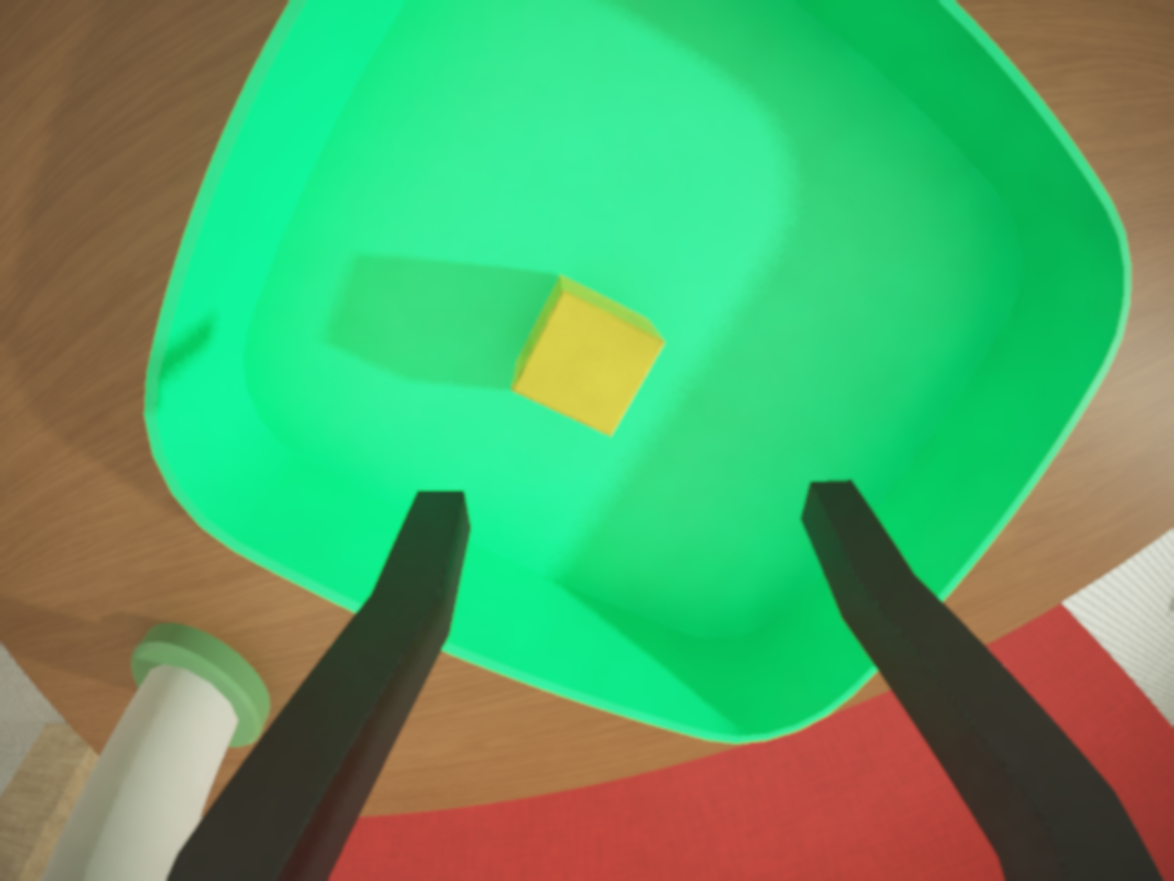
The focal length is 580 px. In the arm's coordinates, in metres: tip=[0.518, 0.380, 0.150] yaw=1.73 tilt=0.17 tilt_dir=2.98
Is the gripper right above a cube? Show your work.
Cube: pixel (586, 356)
Spot straight below the gripper: (607, 388)
Error right in the picture ≈ -0.006 m
Error up in the picture ≈ 0.010 m
Picture right, in the arm's axes = (cos(yaw), sin(yaw)) = (cos(1.73), sin(1.73)) = (-0.159, 0.987)
Picture up, in the arm's axes = (-sin(yaw), cos(yaw)) = (-0.987, -0.159)
Move = error right × picture right + error up × picture up = -0.006 × (-0.159, 0.987) + 0.010 × (-0.987, -0.159) = (-0.009, -0.008) m
Goal = tip + move = (0.518, 0.380) + (-0.009, -0.008) = (0.509, 0.372) m
Length of the move = √((-0.009)² + (-0.008)²) = 0.012 m
Lined up (within 0.02 m)? 0.012 < 0.02, so yes
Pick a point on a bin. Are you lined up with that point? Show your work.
Bin: pixel (703, 199)
Spot straight below the gripper: (607, 388)
Error right in the picture ≈ 0.038 m
Error up in the picture ≈ 0.058 m
Picture right, in the arm's axes = (cos(yaw), sin(yaw)) = (cos(1.73), sin(1.73)) = (-0.159, 0.987)
Picture up, in the arm's axes = (-sin(yaw), cos(yaw)) = (-0.987, -0.159)
Move = error right × picture right + error up × picture up = 0.038 × (-0.159, 0.987) + 0.058 × (-0.987, -0.159) = (-0.063, 0.028) m
Goal = tip + move = (0.518, 0.380) + (-0.063, 0.028) = (0.455, 0.408) m
Length of the move = √((-0.063)² + 0.028²) = 0.069 m
Lined up (within 0.02 m)? 0.069 ≥ 0.02, so no
